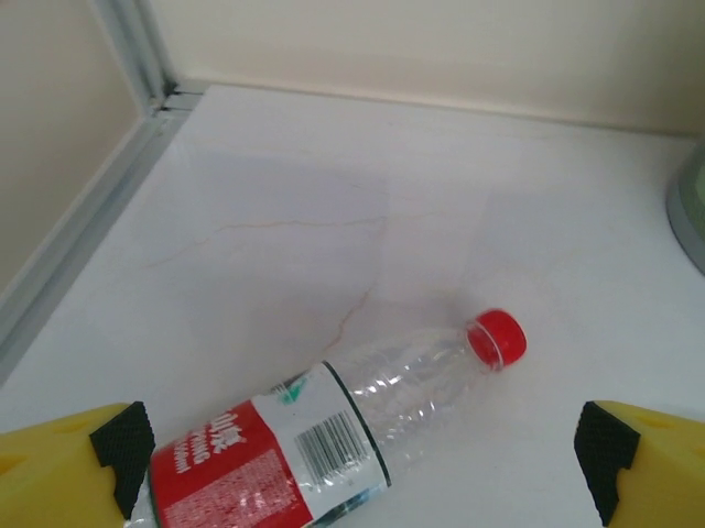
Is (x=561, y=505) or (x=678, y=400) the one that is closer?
(x=561, y=505)

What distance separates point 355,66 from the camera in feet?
1.423

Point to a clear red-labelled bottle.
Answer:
[331,424]

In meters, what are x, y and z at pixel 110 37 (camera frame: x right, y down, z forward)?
(-0.236, -0.220, 0.417)

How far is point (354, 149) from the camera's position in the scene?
1.273 feet

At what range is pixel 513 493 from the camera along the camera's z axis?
0.733ft

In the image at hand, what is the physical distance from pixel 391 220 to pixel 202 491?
22.5 cm

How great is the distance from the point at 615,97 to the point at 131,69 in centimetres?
48.3

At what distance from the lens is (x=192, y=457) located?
0.183 meters

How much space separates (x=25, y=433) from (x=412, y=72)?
0.430m

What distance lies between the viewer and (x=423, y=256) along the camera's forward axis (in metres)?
0.316

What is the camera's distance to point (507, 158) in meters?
0.380

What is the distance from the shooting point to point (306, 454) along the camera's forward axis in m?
0.182

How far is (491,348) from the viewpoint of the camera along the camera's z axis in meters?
0.230

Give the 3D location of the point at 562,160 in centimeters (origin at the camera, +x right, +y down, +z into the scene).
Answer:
(18.4, -9.1, 37.9)

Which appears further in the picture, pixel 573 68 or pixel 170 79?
pixel 170 79

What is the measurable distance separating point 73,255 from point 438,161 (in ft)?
0.999

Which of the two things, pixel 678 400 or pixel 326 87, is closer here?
pixel 678 400
